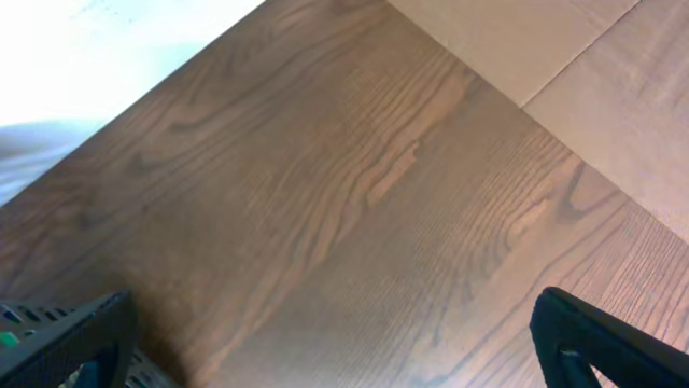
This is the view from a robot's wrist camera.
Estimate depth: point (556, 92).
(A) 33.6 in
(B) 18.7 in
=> B
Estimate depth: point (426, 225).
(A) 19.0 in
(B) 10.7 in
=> A
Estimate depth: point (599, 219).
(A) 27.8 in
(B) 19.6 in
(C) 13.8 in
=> B
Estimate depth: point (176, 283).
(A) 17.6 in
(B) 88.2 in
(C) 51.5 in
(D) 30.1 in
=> A
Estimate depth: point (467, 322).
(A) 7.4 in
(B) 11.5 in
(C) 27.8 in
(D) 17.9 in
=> D
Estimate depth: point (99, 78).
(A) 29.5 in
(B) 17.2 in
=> B
